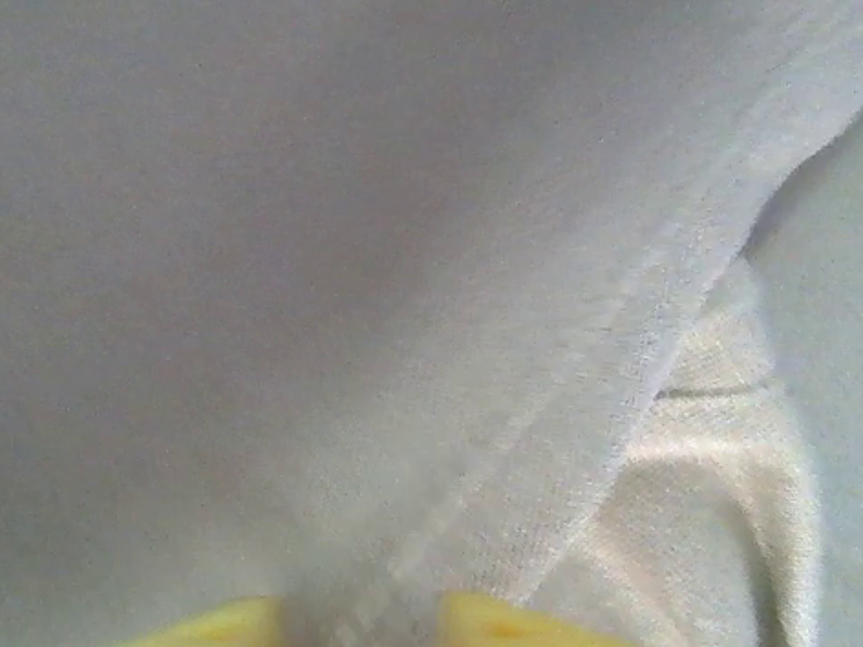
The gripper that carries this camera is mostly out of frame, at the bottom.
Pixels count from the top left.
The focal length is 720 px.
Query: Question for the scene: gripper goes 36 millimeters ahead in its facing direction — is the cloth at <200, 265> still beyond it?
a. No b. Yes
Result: b. Yes
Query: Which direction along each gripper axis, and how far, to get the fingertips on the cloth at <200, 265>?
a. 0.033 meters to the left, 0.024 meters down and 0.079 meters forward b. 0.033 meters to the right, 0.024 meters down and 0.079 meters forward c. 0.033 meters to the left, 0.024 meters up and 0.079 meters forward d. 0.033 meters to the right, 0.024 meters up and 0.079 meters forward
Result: c. 0.033 meters to the left, 0.024 meters up and 0.079 meters forward
